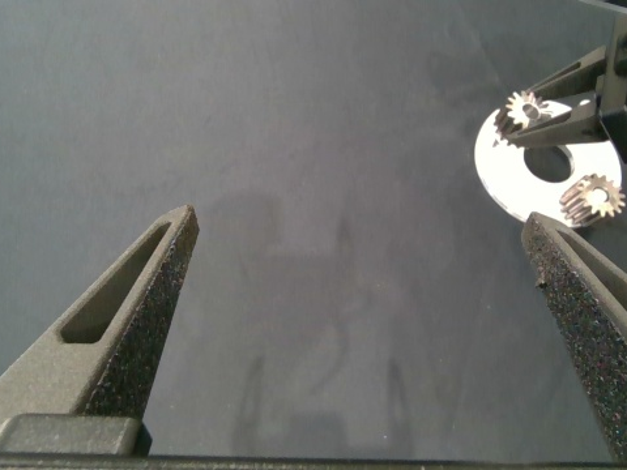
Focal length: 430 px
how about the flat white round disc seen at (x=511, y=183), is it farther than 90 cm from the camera No.
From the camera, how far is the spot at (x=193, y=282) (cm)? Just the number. 34.3
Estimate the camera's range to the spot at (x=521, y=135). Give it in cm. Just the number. 35.3
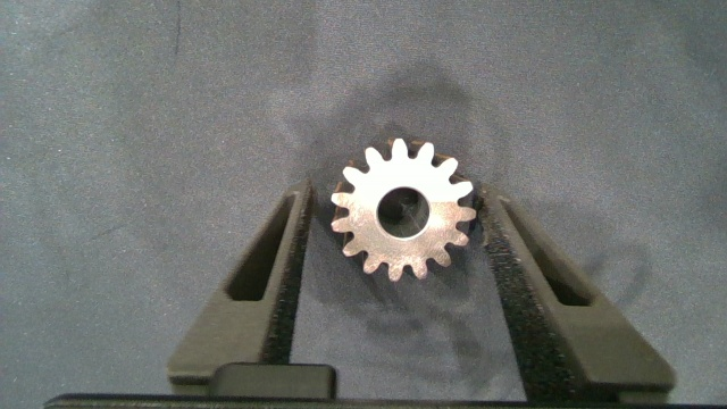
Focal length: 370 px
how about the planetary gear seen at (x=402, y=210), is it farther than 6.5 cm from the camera Yes.
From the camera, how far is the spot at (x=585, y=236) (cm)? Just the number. 13.2
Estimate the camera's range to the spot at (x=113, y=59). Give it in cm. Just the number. 11.5
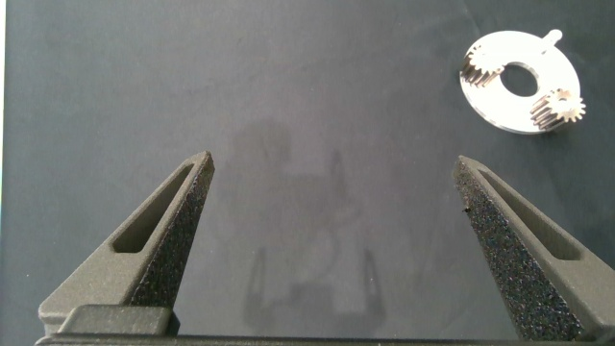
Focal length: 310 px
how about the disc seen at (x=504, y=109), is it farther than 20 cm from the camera Yes.
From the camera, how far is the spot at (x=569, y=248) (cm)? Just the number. 8.2
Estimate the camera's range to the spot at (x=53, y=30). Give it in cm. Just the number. 37.7
